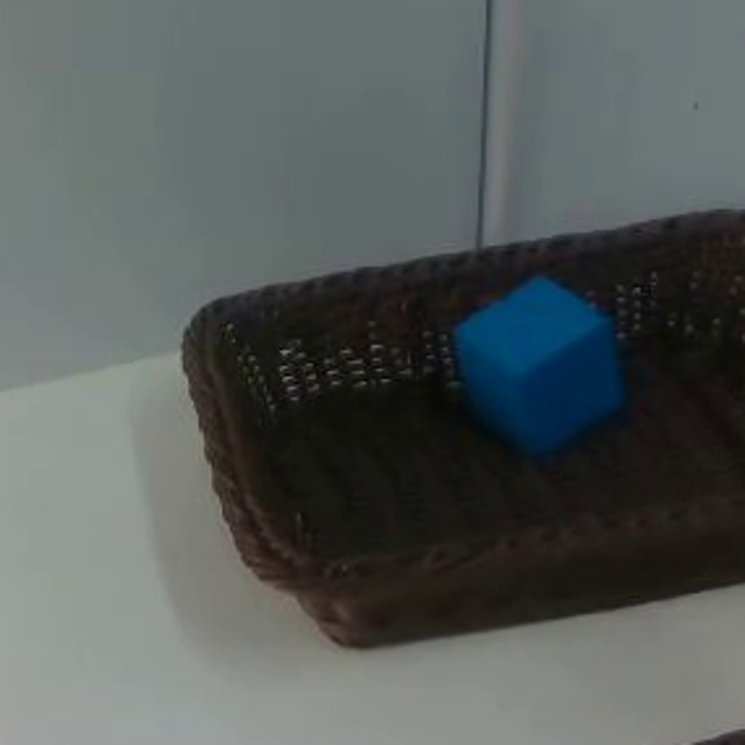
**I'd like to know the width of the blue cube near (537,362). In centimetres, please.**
7.3

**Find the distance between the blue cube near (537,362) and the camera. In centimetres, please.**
68.0

